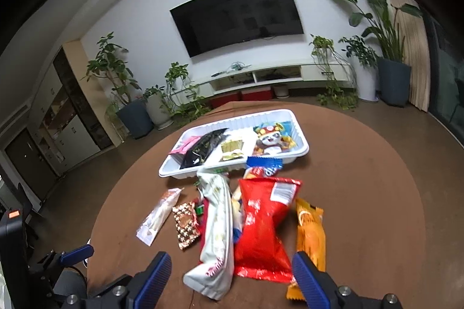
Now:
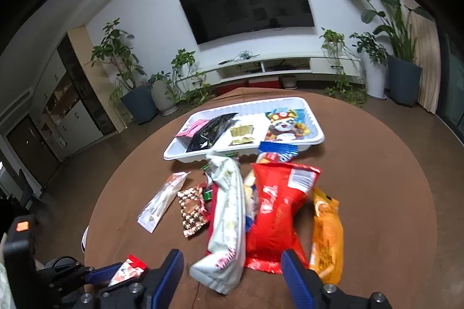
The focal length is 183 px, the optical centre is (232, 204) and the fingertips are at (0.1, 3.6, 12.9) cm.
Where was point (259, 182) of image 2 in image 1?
[245, 196]
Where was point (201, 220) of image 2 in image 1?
[194, 233]
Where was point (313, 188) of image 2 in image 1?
[295, 199]
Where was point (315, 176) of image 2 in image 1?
[296, 188]
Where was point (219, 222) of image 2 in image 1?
[209, 234]
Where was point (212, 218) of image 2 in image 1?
[203, 231]
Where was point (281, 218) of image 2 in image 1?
[263, 229]
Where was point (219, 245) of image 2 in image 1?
[209, 255]
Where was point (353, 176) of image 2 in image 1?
[338, 185]
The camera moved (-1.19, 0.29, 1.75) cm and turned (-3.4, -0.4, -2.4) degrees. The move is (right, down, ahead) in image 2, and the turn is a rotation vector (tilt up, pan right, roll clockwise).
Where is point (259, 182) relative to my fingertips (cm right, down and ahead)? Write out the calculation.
In image 1: (245, 196)
Lens distortion: too large to triangulate
Depth by eye ~ 18.2 cm
Right of the camera = (x - centre x) * depth / focal length = (259 - 232) * 18.2 / 183 = 2.7 cm
Down from the camera = (y - centre y) * depth / focal length = (182 - 204) * 18.2 / 183 = -2.2 cm
From the fingertips = (right, down, depth) - fingertips = (2.7, -2.2, 18.2) - (0.1, 3.6, 12.9) = (2.6, -5.8, 5.3) cm
Between the fingers? no
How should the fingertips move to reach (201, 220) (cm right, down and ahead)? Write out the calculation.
In image 1: (194, 233)
Lens distortion: small
With the camera's turn undone = (194, 233) rotated by (3.4, 0.4, 2.4) degrees = (195, 220)
Parallax in x = 195 - 201 = -6 px, too small to triangulate
Depth by eye ~ 22.3 cm
Right of the camera = (x - centre x) * depth / focal length = (201 - 232) * 22.3 / 183 = -3.8 cm
Down from the camera = (y - centre y) * depth / focal length = (220 - 204) * 22.3 / 183 = 1.9 cm
From the fingertips = (right, down, depth) - fingertips = (-3.8, 1.9, 22.3) - (0.1, 3.6, 12.9) = (-3.9, -1.7, 9.4) cm
Between the fingers? no
